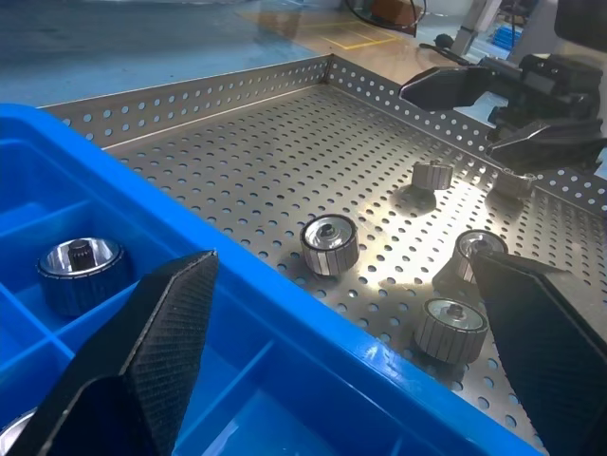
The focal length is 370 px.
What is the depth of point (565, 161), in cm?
20.7
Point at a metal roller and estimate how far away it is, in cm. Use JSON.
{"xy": [329, 241], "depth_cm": 22.6}
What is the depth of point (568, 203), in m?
0.42
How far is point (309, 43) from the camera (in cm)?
65.2
